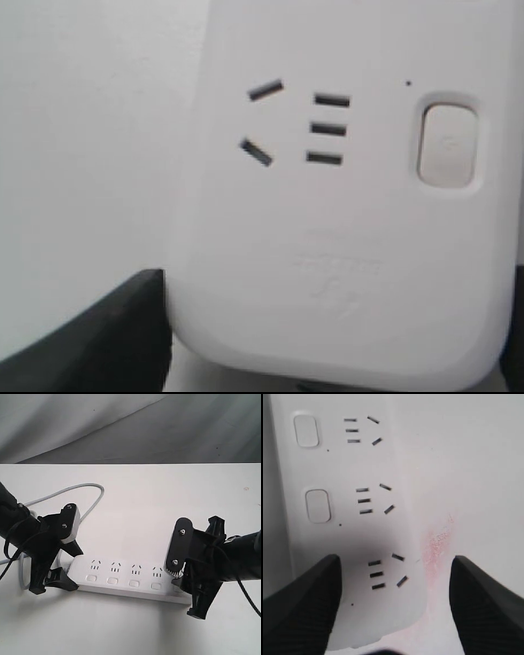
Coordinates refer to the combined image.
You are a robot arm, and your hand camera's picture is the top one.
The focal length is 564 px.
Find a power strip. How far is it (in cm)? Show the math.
Location: (347, 229)
Edge pixels: (196, 141), (521, 166)
Size in the image = √((521 − 196)² + (166 − 141)²) = 326 px
True size ≈ 6.4 cm
Distance = focal length × true size ÷ size in the image = 564 × 6.4 ÷ 326 = 11.1 cm
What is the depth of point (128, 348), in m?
0.084
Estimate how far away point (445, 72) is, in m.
0.111
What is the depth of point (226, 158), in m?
0.108
